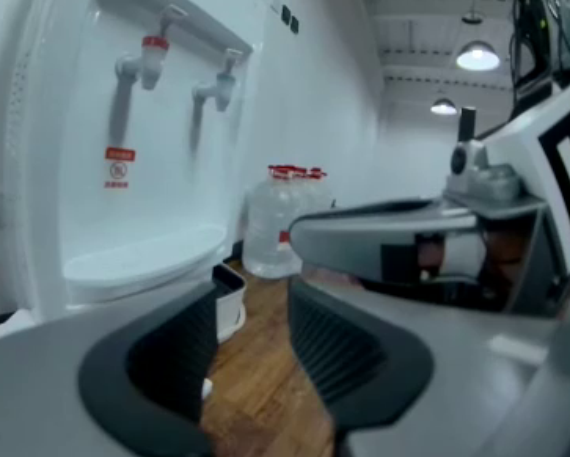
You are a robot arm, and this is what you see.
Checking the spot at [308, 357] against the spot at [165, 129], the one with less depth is the spot at [308, 357].
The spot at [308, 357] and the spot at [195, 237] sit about 245 millimeters from each other.
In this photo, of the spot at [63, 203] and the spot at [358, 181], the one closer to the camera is the spot at [63, 203].
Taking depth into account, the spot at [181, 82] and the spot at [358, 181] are 3167 millimeters apart.
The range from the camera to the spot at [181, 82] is 226 millimeters.
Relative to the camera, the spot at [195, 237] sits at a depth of 314 millimeters.
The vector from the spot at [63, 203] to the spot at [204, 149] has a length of 196 millimeters.
